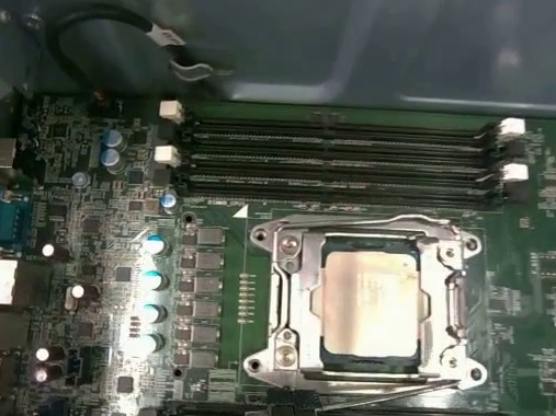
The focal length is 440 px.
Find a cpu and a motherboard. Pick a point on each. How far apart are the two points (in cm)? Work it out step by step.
Cpu: at (370, 305), depth: about 18.3 cm
Motherboard: at (80, 301), depth: about 18.8 cm
Gap across the image: about 12.4 cm
Depth gap = 18.8 - 18.3 = 0.5 cm
Total distance = sqrt(gap across the image^2 + depth gap^2) = sqrt(12.4^2 + 0.5^2) = 12.4 cm
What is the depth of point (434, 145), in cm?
20.2
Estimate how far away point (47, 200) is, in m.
0.196
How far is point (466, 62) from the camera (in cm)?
17.1
